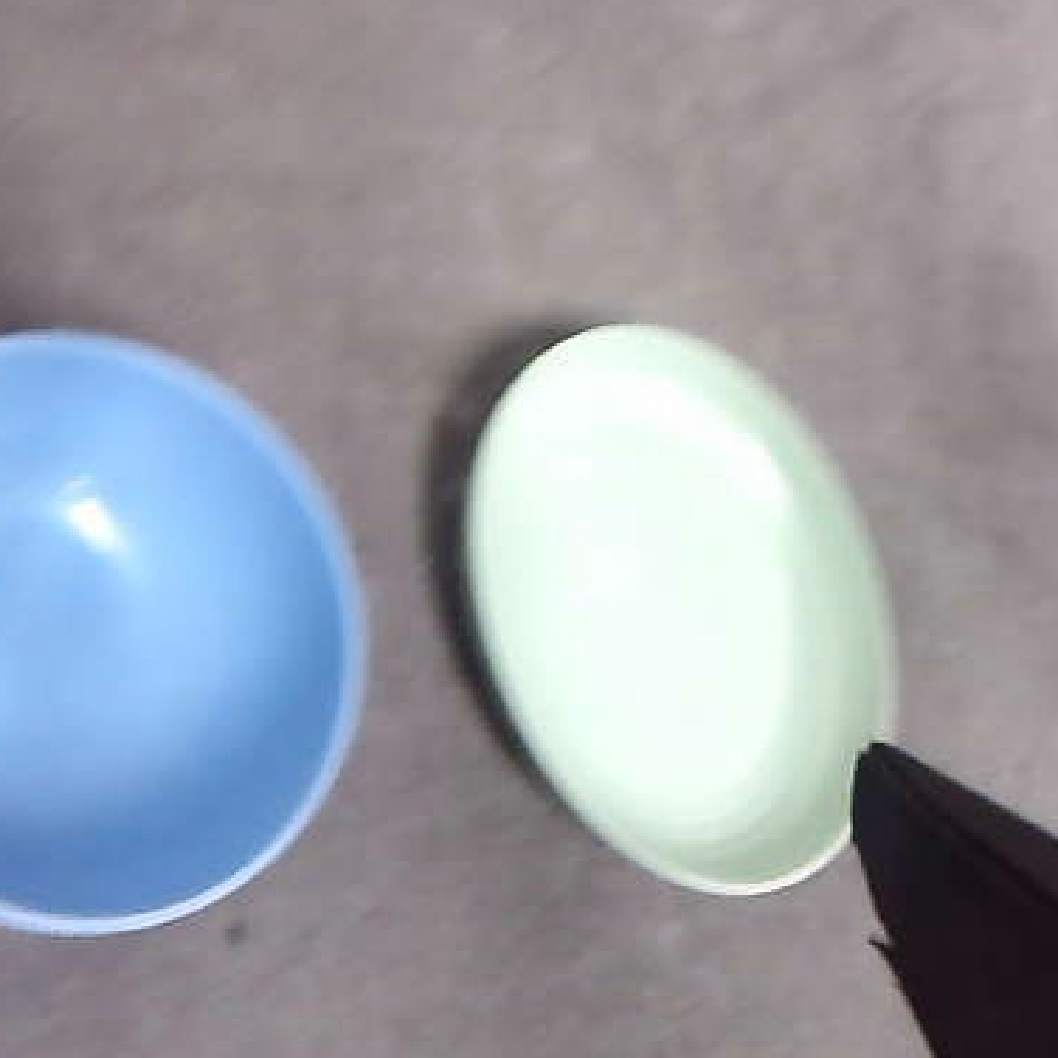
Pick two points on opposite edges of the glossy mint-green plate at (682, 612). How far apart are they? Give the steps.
Physical span ≈ 20.0 cm
Edges: (552, 350), (812, 871)
Span in the image = √((812 - 552)² + (871 - 350)²) = 582 px
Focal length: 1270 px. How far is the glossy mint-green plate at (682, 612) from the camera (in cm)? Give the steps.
Distance = focal length · physical span / span in the image = 1270 · 20.0 / 582 = 43.6 cm
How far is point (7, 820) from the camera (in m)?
0.306
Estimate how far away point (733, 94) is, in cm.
60.0
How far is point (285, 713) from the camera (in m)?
0.334
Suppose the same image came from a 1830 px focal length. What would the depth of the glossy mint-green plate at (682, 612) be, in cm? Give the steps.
Distance = focal length · physical span / span in the image = 1830 · 20.0 / 582 = 62.9 cm
